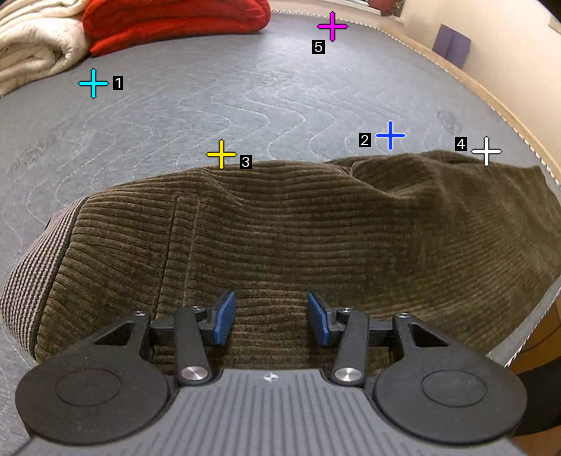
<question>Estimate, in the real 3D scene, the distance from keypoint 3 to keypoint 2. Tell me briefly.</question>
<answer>About 26.2 cm apart.</answer>
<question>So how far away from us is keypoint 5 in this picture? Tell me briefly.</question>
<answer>Estimated at 92.9 cm.</answer>
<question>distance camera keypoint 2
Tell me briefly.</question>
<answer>I'd say 37.0 cm.</answer>
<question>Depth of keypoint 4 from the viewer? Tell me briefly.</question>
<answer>Around 43.7 cm.</answer>
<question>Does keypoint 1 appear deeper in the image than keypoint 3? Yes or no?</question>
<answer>yes</answer>
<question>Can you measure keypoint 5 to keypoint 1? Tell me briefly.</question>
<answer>About 104.7 cm apart.</answer>
